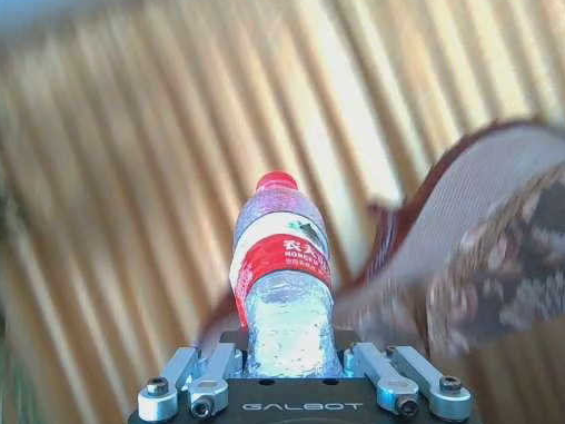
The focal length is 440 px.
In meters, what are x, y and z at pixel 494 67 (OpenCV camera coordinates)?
(1.051, -0.716, 2.251)

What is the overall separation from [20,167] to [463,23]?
7.651 feet

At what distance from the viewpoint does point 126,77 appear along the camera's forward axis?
2201 millimetres

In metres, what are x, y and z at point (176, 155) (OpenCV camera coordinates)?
(-0.532, -0.282, 2.193)

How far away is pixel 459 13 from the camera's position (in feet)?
7.421

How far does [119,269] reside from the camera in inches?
85.53

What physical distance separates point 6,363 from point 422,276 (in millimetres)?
1537

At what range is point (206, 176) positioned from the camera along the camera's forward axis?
2191 mm

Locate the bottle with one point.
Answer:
(283, 278)

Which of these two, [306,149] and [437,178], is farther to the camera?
[306,149]

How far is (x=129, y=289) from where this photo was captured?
217.3 centimetres

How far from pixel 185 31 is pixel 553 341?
239.8 cm

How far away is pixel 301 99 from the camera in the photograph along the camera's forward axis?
2199 mm

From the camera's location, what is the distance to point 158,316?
217.6 cm

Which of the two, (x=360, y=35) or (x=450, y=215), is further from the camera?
(x=360, y=35)

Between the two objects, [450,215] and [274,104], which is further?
[274,104]

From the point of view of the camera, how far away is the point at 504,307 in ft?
4.235

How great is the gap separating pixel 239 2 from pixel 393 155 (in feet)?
3.515
